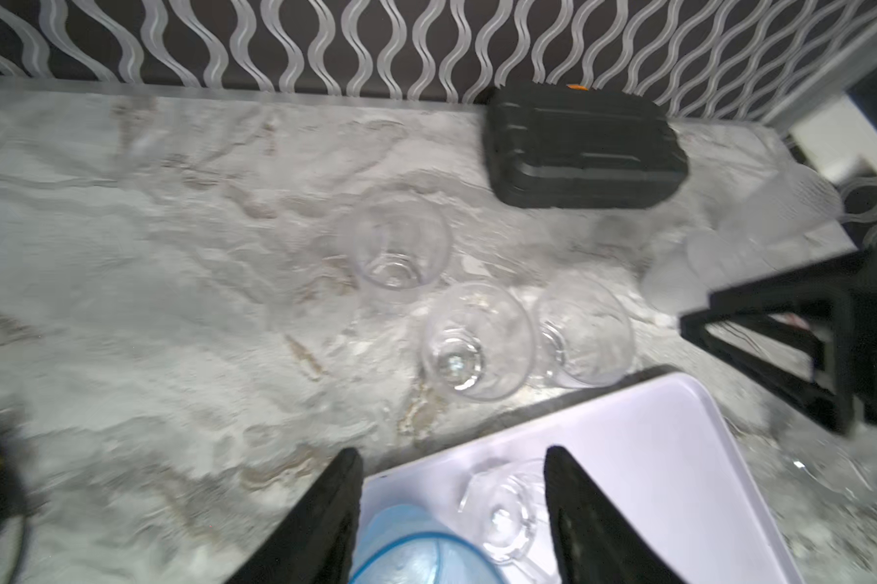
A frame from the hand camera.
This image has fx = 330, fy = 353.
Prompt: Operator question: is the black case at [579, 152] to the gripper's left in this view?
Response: nope

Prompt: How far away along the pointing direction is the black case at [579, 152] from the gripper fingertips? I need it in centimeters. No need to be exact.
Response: 33 centimeters

